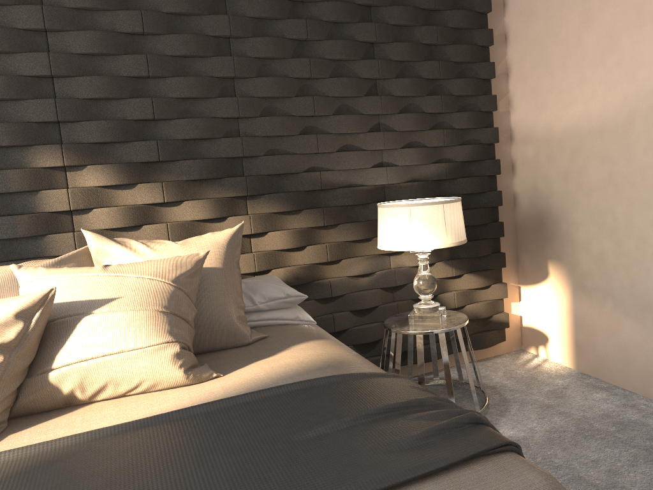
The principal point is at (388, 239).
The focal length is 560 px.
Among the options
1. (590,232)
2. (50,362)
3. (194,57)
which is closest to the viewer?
(50,362)

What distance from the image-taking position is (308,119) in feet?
9.94

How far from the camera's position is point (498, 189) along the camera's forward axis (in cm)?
367

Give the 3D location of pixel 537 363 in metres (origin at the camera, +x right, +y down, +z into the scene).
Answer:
(0.94, 0.78, 3.53)

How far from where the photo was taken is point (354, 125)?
3.10m

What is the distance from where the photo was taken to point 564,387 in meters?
3.12

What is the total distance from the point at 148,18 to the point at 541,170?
2299mm

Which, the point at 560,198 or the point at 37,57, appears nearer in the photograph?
the point at 37,57

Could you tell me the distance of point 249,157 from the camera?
9.53 feet

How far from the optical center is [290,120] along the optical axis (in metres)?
2.95

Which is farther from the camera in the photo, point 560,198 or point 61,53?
point 560,198

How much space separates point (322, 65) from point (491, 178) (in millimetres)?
1279

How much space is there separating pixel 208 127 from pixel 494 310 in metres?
2.06

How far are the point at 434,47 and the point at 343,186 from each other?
40.1 inches

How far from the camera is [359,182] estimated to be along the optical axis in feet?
10.4

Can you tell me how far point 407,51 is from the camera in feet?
10.5

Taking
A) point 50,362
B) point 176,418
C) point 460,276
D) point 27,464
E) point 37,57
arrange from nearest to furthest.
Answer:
1. point 27,464
2. point 176,418
3. point 50,362
4. point 37,57
5. point 460,276

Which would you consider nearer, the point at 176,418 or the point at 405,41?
the point at 176,418

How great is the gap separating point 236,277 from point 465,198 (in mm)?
1673

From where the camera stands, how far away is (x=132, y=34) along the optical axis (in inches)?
104

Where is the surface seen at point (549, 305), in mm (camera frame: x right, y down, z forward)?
(1012, 418, 3525)

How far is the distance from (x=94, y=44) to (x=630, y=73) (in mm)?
2532

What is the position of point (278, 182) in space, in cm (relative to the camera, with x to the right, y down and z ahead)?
(-58, -30, 298)
